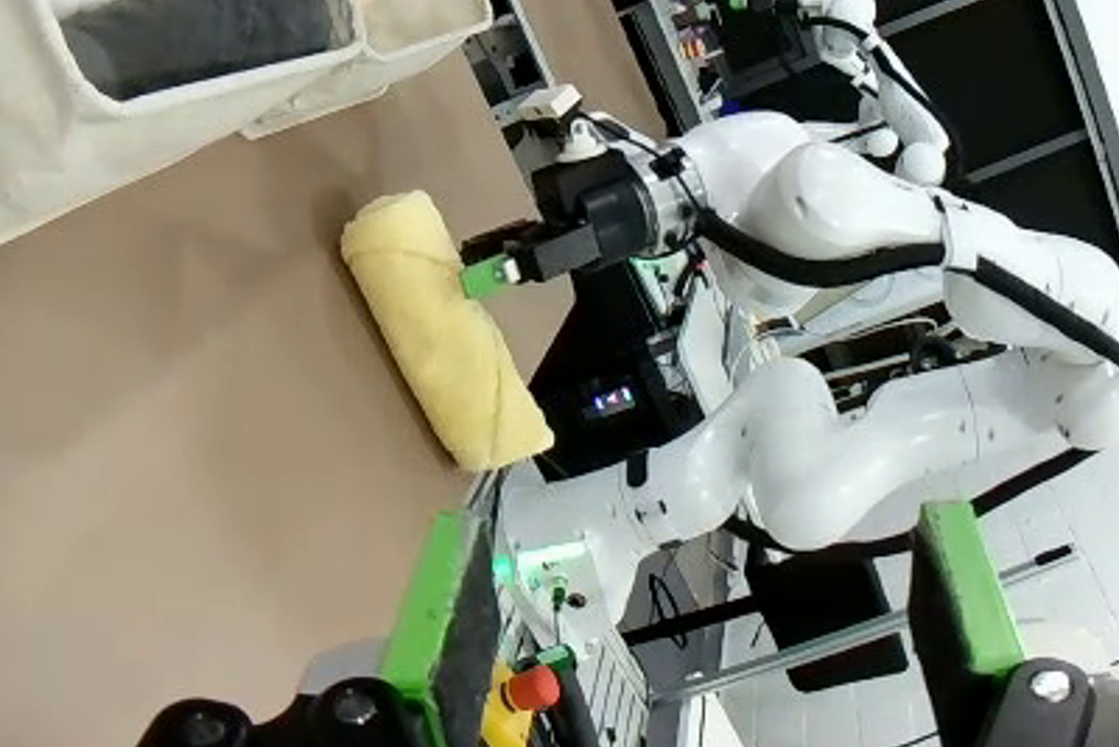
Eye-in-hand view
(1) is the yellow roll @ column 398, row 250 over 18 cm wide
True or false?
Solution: False
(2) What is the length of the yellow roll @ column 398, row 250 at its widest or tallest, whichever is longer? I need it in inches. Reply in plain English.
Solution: In the real world, the longest dimension of the yellow roll @ column 398, row 250 is about 8.4 in.
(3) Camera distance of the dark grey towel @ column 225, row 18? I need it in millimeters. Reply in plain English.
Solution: In this image, the depth of the dark grey towel @ column 225, row 18 is roughly 460 mm.
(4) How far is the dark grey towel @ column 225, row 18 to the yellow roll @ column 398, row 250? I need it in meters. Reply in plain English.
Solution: Going straight from the dark grey towel @ column 225, row 18 to the yellow roll @ column 398, row 250 covers 0.261 m.
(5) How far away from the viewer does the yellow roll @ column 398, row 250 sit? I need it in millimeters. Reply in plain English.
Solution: The yellow roll @ column 398, row 250 is at a depth of 694 mm.
